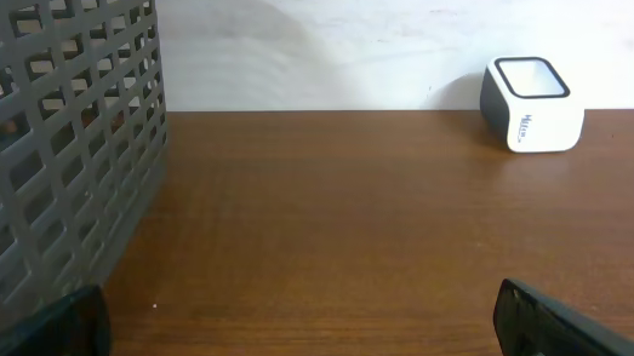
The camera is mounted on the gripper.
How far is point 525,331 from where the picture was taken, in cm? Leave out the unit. 8.5
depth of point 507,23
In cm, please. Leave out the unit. 54.8
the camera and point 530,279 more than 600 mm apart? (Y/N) N
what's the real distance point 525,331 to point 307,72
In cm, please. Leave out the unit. 55.3
